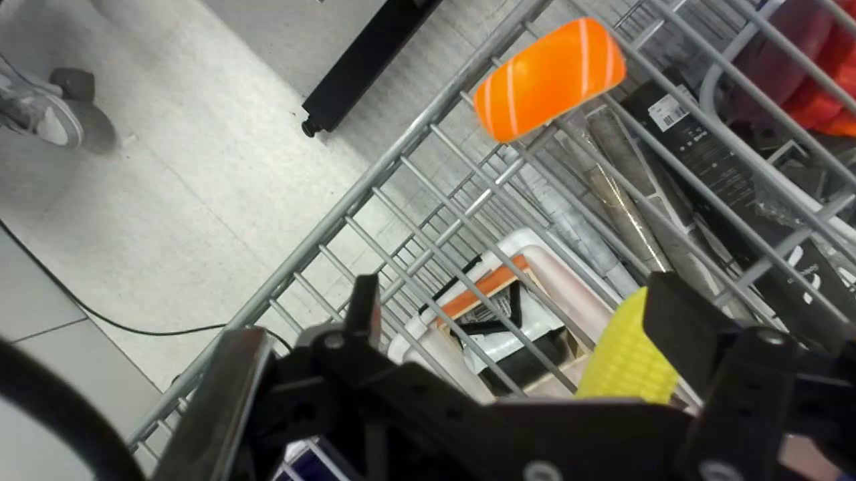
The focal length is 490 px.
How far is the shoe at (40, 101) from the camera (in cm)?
94.4
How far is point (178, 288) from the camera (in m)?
1.036
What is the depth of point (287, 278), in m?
0.248
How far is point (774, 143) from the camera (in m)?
0.612
